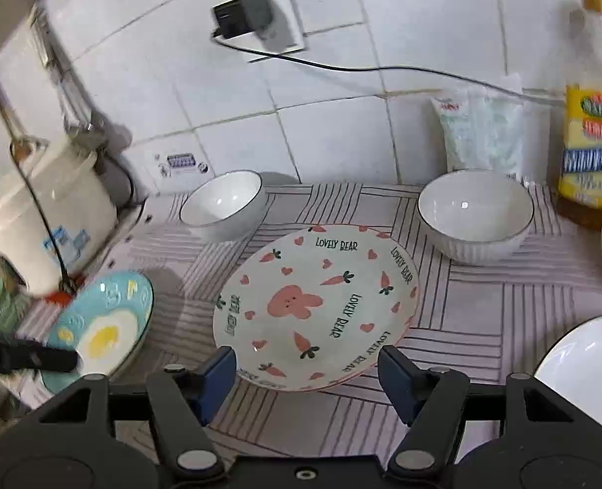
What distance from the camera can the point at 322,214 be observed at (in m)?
0.487

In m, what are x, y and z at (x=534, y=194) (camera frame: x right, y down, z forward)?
(0.295, -0.069, 0.398)

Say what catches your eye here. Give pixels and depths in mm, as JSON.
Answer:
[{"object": "rabbit plate", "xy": [316, 309], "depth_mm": 361}, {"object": "white cooker", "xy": [49, 216], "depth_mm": 508}, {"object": "pale bag", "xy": [484, 132], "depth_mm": 355}, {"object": "tiled wall", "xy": [360, 102], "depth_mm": 440}]

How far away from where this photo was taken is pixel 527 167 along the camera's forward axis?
15.83 inches

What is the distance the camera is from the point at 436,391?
0.080 meters

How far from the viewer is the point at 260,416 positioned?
297 millimetres

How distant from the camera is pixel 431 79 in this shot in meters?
0.383

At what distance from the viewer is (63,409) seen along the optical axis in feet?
0.224

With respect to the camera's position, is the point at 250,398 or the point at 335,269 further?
the point at 335,269

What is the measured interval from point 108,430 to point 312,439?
243 millimetres

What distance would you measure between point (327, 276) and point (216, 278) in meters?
0.152

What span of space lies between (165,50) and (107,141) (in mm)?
221

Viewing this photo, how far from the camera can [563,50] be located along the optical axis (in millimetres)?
285

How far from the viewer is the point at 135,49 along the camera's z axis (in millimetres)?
473

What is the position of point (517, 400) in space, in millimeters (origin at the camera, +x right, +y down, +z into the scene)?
(50, 35, 69)

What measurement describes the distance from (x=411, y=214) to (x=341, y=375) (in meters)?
0.235

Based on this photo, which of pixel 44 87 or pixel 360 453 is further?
pixel 44 87
